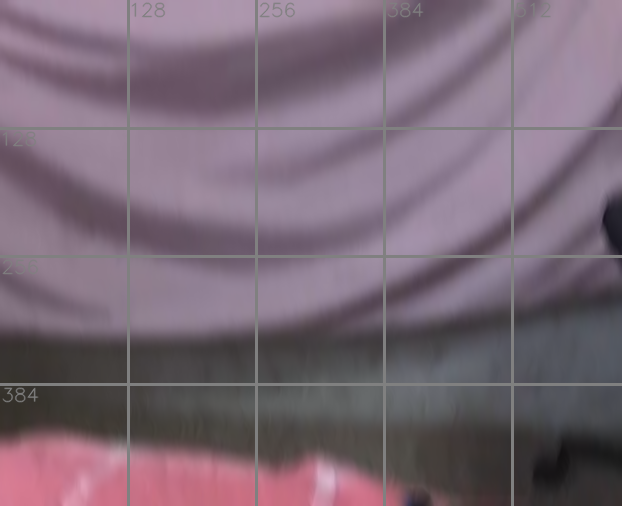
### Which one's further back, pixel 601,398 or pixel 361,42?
pixel 601,398

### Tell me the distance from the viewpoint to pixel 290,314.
94.5 centimetres

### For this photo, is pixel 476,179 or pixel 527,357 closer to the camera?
pixel 476,179

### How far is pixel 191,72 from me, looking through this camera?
85.9 centimetres

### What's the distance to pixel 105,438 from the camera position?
104.1 centimetres

